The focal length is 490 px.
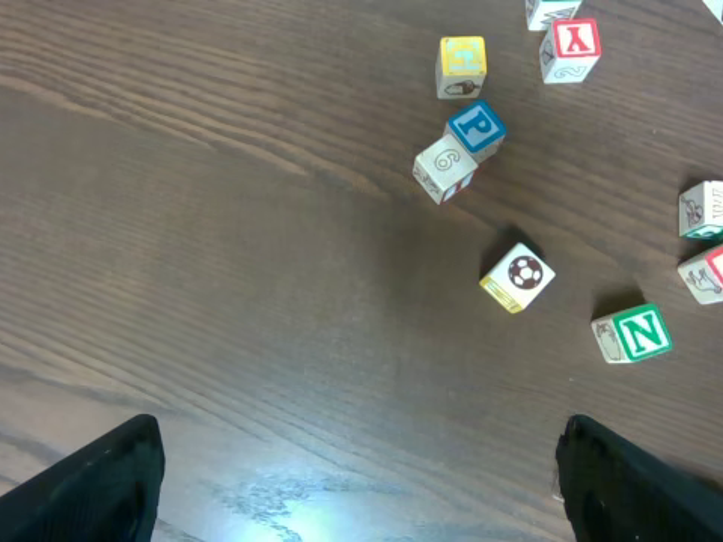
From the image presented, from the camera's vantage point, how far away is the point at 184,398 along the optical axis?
0.32 meters

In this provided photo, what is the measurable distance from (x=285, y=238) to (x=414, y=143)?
116 mm

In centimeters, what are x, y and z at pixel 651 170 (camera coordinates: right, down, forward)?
(20.4, -7.1, 34.5)

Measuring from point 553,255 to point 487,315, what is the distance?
62 millimetres

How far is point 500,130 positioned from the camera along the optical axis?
1.058 feet

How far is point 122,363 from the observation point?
327 millimetres

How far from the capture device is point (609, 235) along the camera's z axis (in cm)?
33.6

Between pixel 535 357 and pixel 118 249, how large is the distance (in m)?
0.30

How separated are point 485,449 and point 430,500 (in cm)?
4.7

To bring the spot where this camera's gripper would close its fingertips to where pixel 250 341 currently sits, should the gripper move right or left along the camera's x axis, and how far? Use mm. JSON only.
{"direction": "left", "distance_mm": 72}

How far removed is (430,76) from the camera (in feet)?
1.20

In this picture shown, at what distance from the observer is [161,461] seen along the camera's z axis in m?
0.10

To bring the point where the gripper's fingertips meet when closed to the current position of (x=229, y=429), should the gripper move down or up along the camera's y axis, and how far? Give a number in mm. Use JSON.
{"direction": "down", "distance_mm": 69}

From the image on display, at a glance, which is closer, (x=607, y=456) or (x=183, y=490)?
(x=607, y=456)

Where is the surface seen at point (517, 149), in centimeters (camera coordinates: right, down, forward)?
(11.1, -8.7, 35.1)

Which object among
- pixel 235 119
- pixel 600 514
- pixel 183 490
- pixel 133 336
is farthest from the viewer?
pixel 235 119

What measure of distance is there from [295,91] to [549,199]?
200 millimetres

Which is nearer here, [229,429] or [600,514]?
[600,514]

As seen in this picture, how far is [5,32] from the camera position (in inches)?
15.12

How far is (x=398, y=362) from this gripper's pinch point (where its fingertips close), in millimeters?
230

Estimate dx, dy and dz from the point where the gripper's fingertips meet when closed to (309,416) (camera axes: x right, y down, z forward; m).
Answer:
(-0.032, 0.060, 0.222)

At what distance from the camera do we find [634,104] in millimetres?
356

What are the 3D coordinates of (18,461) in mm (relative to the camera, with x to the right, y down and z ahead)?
(-225, 125, 315)

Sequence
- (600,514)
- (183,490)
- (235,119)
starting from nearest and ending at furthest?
(600,514), (183,490), (235,119)

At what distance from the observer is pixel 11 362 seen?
0.33 metres

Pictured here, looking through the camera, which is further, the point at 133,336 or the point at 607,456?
the point at 133,336

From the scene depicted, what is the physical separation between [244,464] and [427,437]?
0.12 m
